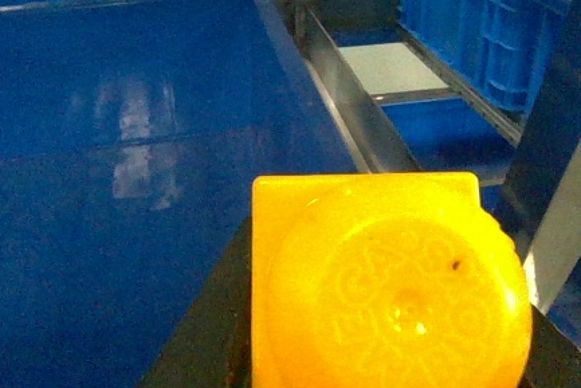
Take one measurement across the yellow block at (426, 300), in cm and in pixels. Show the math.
Actual size ≈ 3.5 cm
Endpoints: (251, 300), (529, 300)
Apparent size = 529 − 251 = 278 px
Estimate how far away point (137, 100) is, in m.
0.589
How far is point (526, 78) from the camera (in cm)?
66.7
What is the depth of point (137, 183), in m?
0.559
